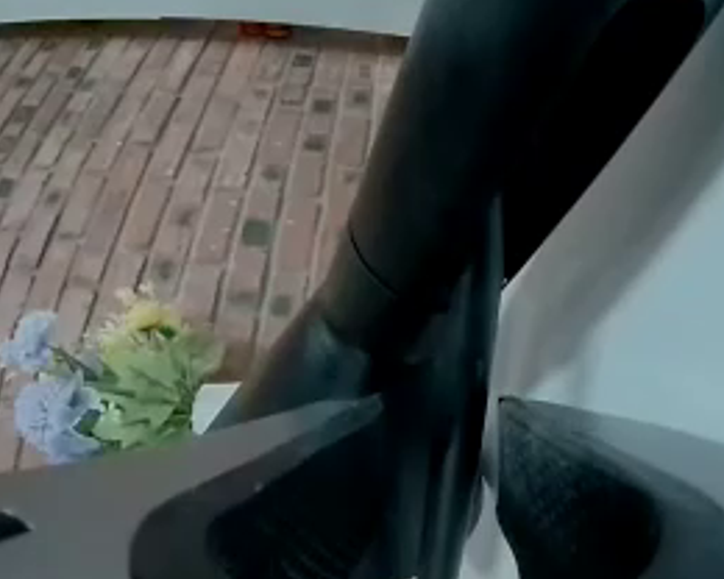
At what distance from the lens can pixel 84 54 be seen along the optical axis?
2.384 feet

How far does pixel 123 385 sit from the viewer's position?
338mm

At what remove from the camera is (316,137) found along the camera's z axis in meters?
0.660

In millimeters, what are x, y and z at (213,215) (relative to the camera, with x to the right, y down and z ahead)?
(-219, -102, 605)

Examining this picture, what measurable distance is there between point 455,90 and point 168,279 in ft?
1.905

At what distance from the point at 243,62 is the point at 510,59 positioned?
31.93 inches

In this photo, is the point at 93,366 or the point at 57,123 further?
the point at 57,123

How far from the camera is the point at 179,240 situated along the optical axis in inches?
23.18

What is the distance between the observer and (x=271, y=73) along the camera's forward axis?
71.0cm

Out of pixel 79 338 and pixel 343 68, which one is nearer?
pixel 79 338

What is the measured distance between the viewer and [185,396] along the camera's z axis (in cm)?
38.1

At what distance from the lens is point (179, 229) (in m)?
0.595

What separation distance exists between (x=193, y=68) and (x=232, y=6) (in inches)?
5.45

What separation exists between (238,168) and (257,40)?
319 mm

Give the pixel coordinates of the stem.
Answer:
[455, 388]

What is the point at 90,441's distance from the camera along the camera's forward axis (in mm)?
325

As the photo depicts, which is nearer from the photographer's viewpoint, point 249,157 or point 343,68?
point 249,157

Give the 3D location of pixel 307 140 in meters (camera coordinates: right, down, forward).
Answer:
(-0.093, -0.238, 0.656)
